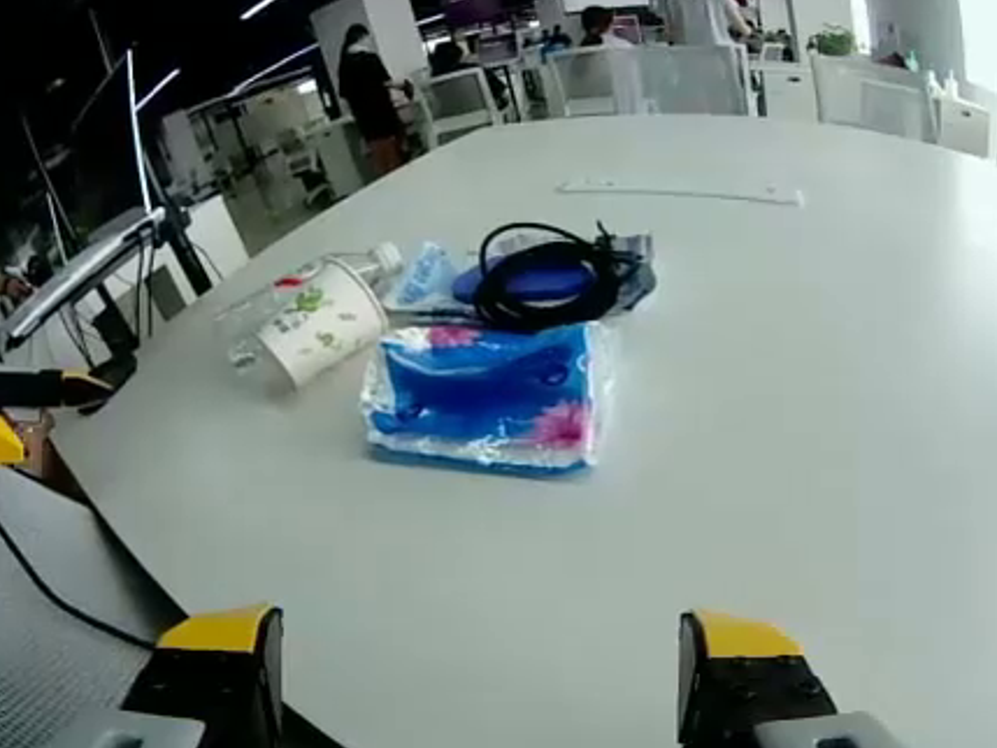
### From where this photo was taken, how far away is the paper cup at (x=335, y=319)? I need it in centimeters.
I'd estimate 33.7 centimeters.

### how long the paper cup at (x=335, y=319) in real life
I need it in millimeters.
It's 87 millimeters long.

